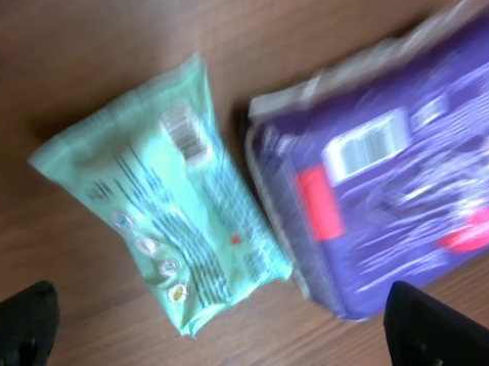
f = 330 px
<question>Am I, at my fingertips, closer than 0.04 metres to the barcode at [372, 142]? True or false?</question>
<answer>False.</answer>
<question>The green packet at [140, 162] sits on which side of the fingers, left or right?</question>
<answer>Left.</answer>
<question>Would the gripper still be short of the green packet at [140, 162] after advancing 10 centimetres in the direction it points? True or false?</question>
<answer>False.</answer>
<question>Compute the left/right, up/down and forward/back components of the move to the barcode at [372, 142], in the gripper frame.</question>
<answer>Right 0.064 metres, then up 0.028 metres, then forward 0.057 metres.</answer>
